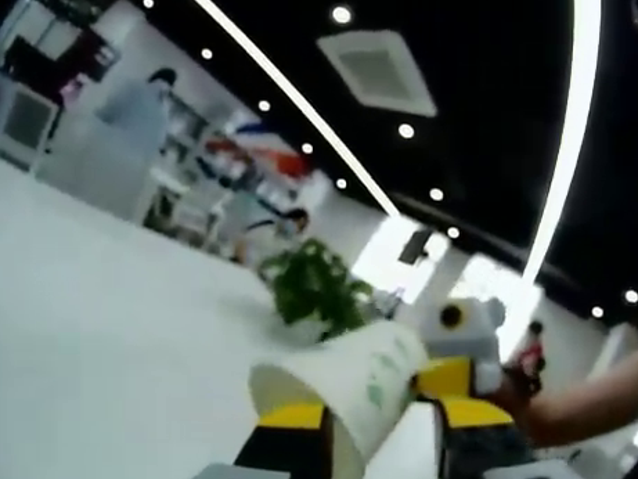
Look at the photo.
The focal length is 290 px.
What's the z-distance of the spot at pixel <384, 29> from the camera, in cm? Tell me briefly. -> The distance between the lens and the spot at pixel <384, 29> is 166.4 cm.
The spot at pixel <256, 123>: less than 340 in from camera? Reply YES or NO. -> YES
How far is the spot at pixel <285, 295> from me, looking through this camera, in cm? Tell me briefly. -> Relative to the camera, the spot at pixel <285, 295> sits at a depth of 83.2 cm.
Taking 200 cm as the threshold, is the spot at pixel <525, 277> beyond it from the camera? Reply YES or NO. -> YES
